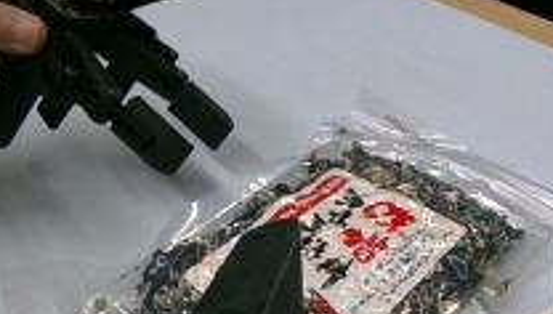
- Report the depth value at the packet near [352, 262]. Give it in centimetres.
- Roughly 29.7 centimetres from the viewpoint.
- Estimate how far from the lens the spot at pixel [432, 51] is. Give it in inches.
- Close to 19.5 inches.
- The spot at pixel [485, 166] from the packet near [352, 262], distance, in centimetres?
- Approximately 11.6 centimetres.
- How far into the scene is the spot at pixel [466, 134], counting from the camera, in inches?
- 15.5 inches.
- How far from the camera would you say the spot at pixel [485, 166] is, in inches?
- The camera is 13.7 inches from the spot at pixel [485, 166].
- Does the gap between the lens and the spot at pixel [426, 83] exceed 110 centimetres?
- No
